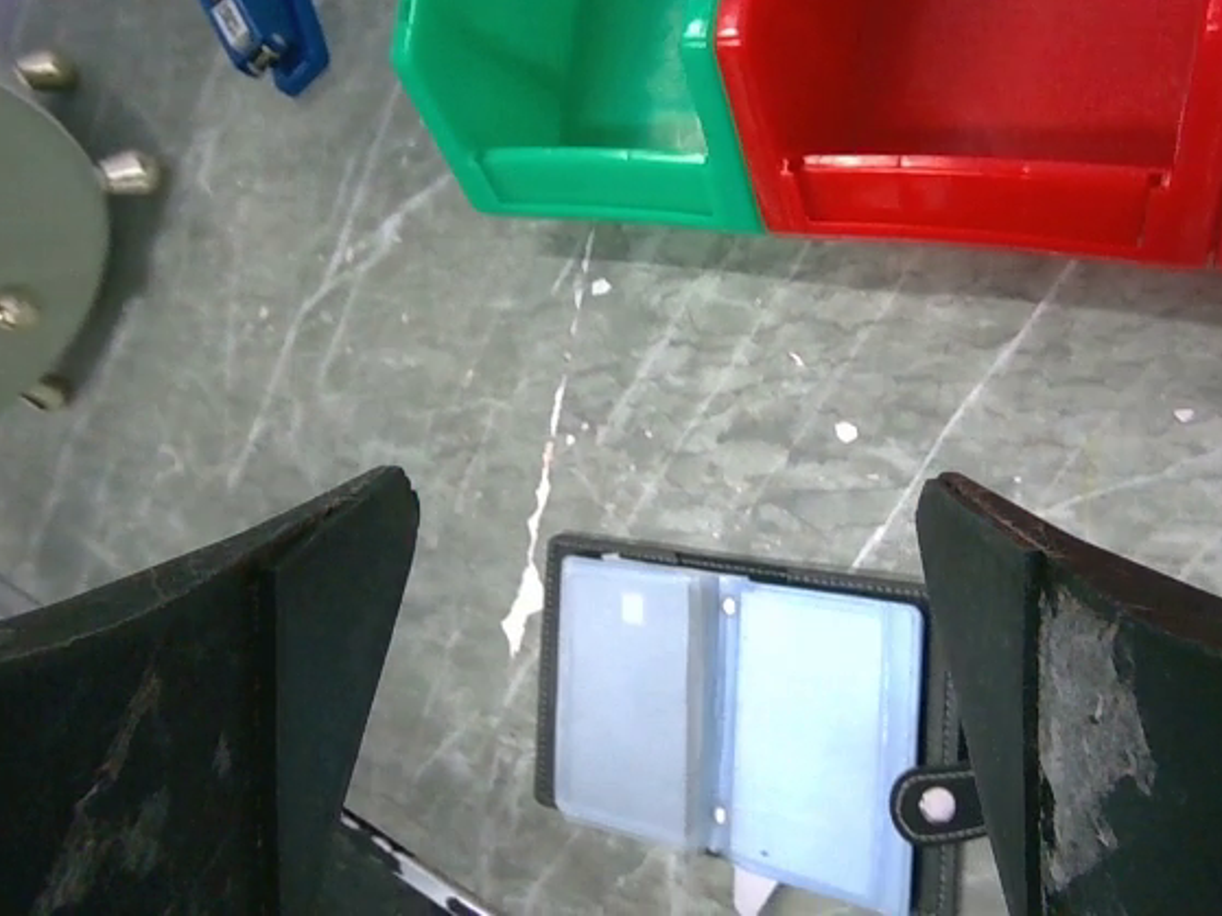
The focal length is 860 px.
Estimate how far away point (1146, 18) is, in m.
0.24
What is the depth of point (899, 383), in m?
0.28
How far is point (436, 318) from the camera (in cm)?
37.3
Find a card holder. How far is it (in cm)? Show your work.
Pixel: (737, 720)
Endpoints: (716, 854), (751, 578)
Apparent size = sqrt((751 - 716)**2 + (854 - 578)**2) = 278 px
Real size ~ 9.7 cm
Distance from the camera = focal length * real size / apparent size = 860 * 9.7 / 278 = 30.0 cm
